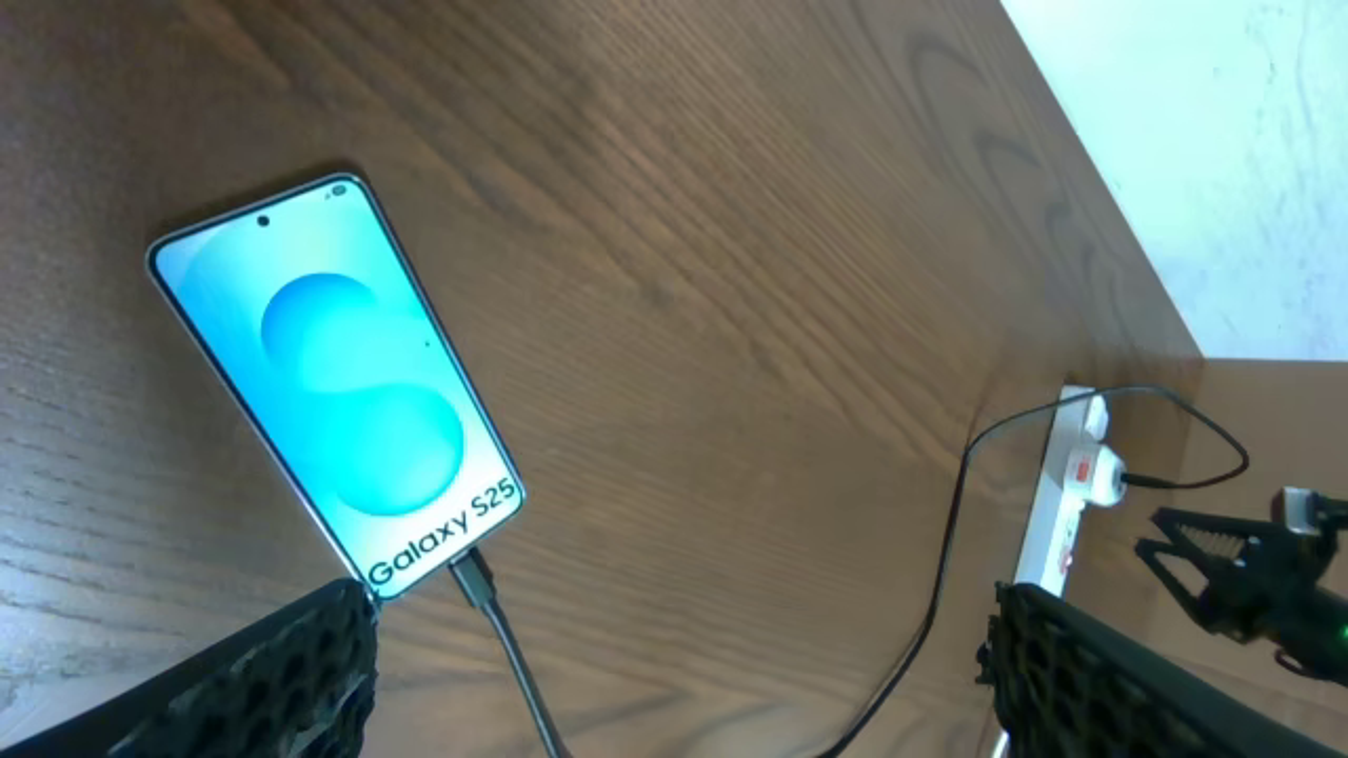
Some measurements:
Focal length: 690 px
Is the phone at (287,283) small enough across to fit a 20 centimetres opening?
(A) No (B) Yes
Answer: (B) Yes
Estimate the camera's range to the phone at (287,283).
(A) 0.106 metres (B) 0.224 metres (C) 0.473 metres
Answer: (B) 0.224 metres
